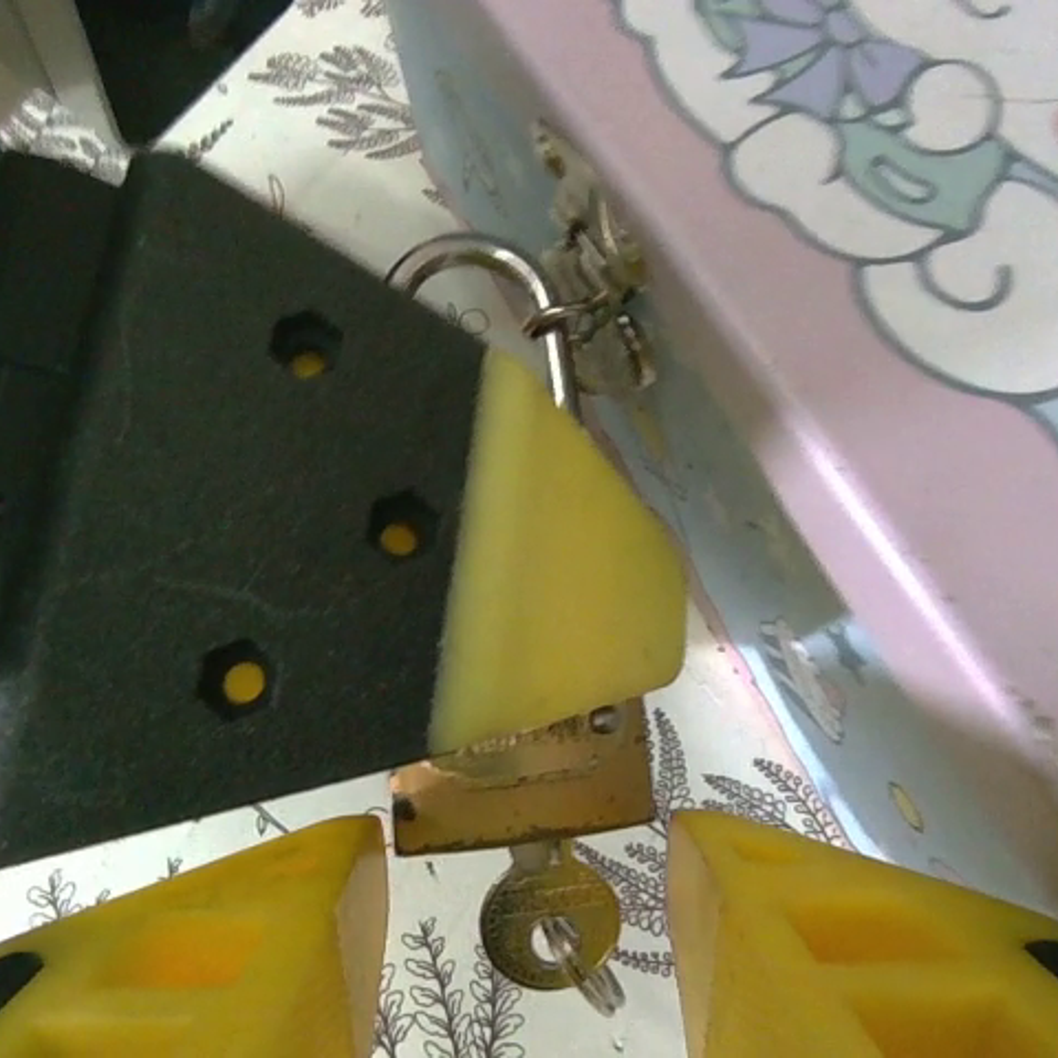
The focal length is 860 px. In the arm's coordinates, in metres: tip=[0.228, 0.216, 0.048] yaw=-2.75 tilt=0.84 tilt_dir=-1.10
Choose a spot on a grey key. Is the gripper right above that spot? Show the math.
Grey key: pixel (549, 929)
Where the gripper would land: (527, 856)
Error right in the image: about 0.001 m
Error up in the image: about -0.007 m
Image right, in the arm's axes = (cos(yaw), sin(yaw)) = (cos(-2.75), sin(-2.75)) = (-0.924, -0.382)
Image up, in the arm's axes = (-sin(yaw), cos(yaw)) = (0.382, -0.924)
Move = error right * image right + error up * image up = 0.001 * (-0.924, -0.382) + (-0.007) * (0.382, -0.924) = (-0.004, 0.006) m
New position = tip + move = (0.228, 0.216) + (-0.004, 0.006) = (0.224, 0.222) m
Length of the move = sqrt((-0.004)^2 + 0.006^2) = 0.007 m
Lined up (within 0.02 m)? 0.007 < 0.02, so yes
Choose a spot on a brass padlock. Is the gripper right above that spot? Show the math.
Brass padlock: pixel (523, 796)
Where the gripper would land: (527, 856)
Error right in the image: about 0.000 m
Error up in the image: about 0.007 m
Image right, in the arm's axes = (cos(yaw), sin(yaw)) = (cos(-2.75), sin(-2.75)) = (-0.924, -0.382)
Image up, in the arm's axes = (-sin(yaw), cos(yaw)) = (0.382, -0.924)
Move = error right * image right + error up * image up = 0.000 * (-0.924, -0.382) + 0.007 * (0.382, -0.924) = (0.003, -0.006) m
New position = tip + move = (0.228, 0.216) + (0.003, -0.006) = (0.231, 0.210) m
Length of the move = sqrt(0.003^2 + (-0.006)^2) = 0.007 m
Lined up (within 0.02 m)? 0.007 < 0.02, so yes
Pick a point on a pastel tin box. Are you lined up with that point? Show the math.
Pastel tin box: pixel (951, 353)
Where the gripper would land: (527, 856)
Error right in the image: about 0.039 m
Error up in the image: about 0.036 m
Image right, in the arm's axes = (cos(yaw), sin(yaw)) = (cos(-2.75), sin(-2.75)) = (-0.924, -0.382)
Image up, in the arm's axes = (-sin(yaw), cos(yaw)) = (0.382, -0.924)
Move = error right * image right + error up * image up = 0.039 * (-0.924, -0.382) + 0.036 * (0.382, -0.924) = (-0.022, -0.048) m
New position = tip + move = (0.228, 0.216) + (-0.022, -0.048) = (0.206, 0.168) m
Length of the move = sqrt((-0.022)^2 + (-0.048)^2) = 0.053 m
Lined up (within 0.02 m)? 0.053 >= 0.02, so no
